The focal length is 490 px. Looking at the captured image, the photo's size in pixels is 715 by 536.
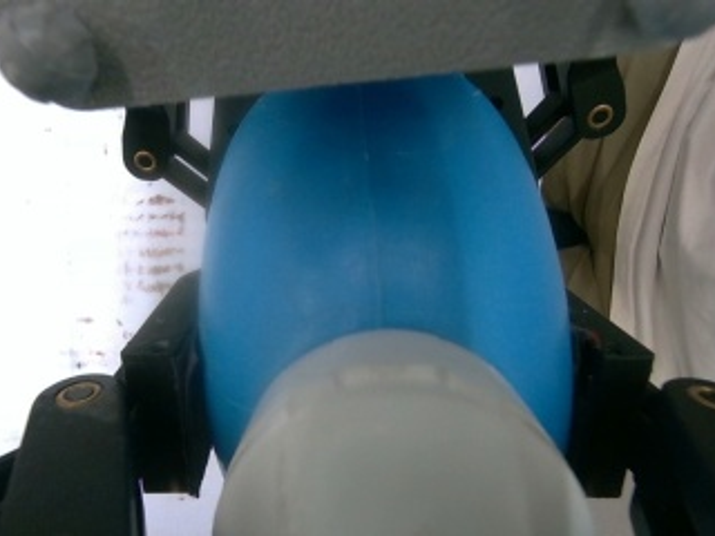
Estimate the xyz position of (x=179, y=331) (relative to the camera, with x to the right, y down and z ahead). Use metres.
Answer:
(-0.028, 0.010, 0.075)

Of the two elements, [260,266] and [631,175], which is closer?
[260,266]

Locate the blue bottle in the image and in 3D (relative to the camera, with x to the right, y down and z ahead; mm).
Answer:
(378, 269), at (3, 0, 66)

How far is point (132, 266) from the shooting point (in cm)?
30.3

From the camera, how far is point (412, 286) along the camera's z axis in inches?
2.61

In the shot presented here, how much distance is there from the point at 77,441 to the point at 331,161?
50mm

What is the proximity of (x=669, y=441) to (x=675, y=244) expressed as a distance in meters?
0.332

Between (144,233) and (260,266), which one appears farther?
(144,233)

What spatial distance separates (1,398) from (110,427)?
0.333 metres

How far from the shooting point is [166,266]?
30.4 centimetres

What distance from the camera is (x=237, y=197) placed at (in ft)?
0.238

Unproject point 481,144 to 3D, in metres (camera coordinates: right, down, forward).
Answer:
(0.018, -0.018, 0.073)

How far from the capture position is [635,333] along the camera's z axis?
0.376 metres

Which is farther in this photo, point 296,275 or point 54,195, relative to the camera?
point 54,195

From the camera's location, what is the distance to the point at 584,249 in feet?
1.493

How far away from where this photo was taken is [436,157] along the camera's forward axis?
0.070 metres

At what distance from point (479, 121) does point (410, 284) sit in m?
0.027

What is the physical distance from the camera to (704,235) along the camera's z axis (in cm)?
32.9
